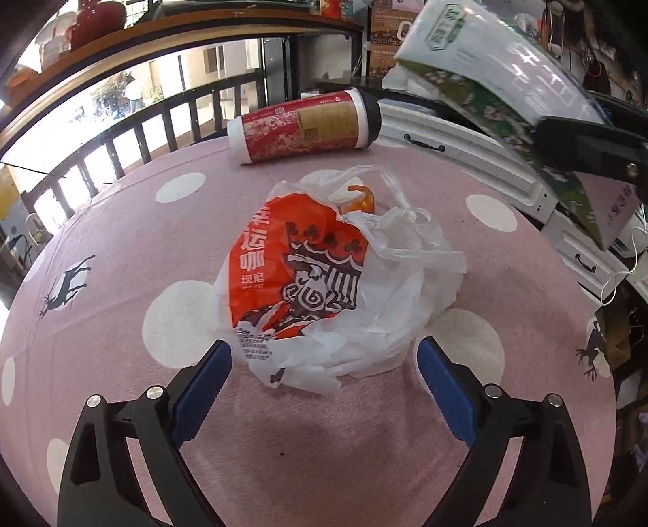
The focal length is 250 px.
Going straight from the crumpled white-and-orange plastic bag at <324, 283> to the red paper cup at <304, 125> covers 20 centimetres.
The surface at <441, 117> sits 51 centimetres from the camera.
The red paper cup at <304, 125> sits 24 centimetres from the camera.
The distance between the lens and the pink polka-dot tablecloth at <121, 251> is 19 centimetres.
